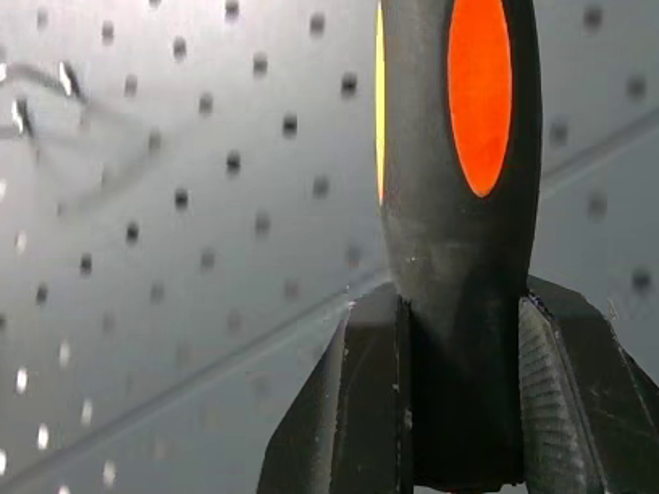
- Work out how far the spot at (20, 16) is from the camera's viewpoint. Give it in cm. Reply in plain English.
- The spot at (20, 16) sits about 27.7 centimeters away.
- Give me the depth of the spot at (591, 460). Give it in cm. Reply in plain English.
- The depth is 6.0 centimeters.
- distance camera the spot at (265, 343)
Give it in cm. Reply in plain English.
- Maybe 22.5 centimeters.
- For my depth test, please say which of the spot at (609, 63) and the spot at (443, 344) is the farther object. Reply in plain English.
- The spot at (609, 63) is the more distant one.
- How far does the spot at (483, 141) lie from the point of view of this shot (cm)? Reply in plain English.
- Maybe 8.4 centimeters.
